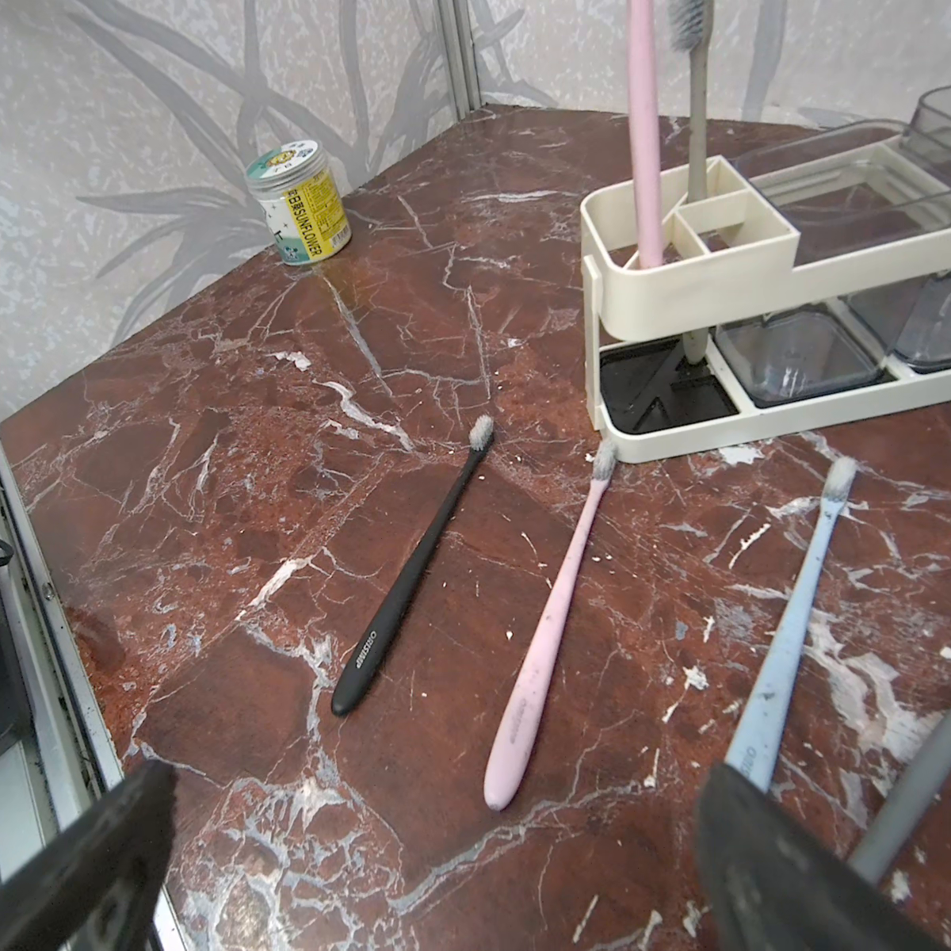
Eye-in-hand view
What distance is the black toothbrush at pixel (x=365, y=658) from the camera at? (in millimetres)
265 mm

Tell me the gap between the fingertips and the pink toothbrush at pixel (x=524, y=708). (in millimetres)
149 mm

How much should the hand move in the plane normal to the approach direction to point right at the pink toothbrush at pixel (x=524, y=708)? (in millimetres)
Right: 40 mm, then down: 99 mm

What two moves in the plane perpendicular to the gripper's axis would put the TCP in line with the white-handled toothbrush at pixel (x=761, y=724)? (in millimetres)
Right: 128 mm, then down: 84 mm

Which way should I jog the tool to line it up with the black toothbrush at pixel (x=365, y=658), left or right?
Left

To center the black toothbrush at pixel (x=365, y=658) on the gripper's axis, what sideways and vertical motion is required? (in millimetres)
Left: 33 mm, then down: 105 mm

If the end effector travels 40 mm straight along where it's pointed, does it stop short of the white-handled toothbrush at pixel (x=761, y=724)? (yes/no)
Yes

